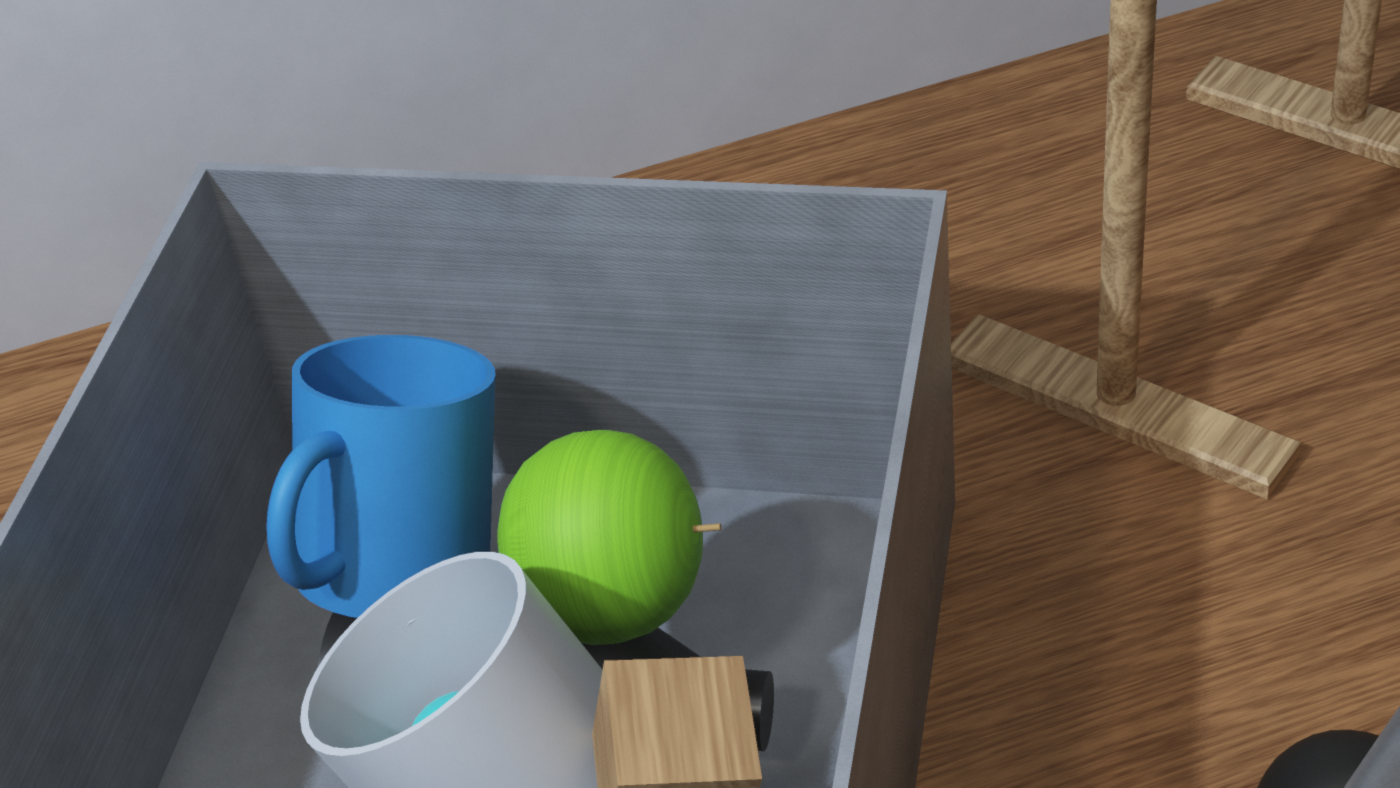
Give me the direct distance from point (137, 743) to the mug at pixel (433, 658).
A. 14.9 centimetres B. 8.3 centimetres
A.
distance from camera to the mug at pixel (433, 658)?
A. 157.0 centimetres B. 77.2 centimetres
B.
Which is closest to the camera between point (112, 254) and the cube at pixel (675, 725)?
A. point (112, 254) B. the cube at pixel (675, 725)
B.
